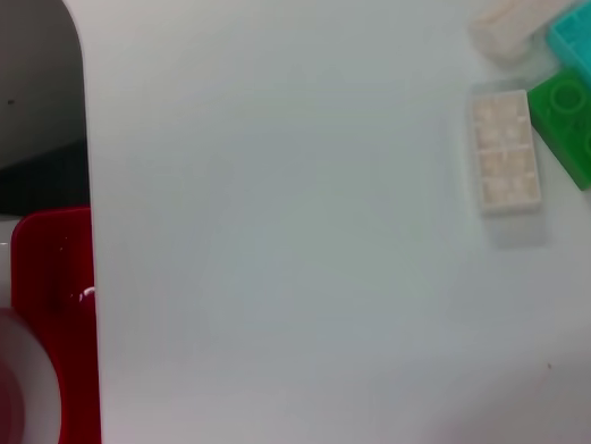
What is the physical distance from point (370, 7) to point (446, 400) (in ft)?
0.389

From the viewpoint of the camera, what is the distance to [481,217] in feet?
0.641

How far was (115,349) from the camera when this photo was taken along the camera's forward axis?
0.668 ft

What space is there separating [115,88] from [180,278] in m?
0.064

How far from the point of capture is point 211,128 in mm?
211

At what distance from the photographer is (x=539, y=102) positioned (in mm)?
190

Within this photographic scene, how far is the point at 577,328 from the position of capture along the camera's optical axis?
18.7 centimetres

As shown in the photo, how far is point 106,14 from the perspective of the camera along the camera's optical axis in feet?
0.729

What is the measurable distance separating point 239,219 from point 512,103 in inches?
3.33

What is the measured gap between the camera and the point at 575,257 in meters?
0.191

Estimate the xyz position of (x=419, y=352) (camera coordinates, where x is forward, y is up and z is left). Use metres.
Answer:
(0.192, -0.036, -0.035)

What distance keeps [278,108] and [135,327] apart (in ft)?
0.254

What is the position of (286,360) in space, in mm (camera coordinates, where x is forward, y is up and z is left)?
(196, -39, 3)

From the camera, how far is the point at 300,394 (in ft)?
0.638

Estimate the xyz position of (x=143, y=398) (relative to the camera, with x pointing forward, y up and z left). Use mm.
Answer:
(200, -50, 43)

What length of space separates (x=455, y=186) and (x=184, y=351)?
0.301 ft

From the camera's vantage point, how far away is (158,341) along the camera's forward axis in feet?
0.663

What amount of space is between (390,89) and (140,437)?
0.124 meters
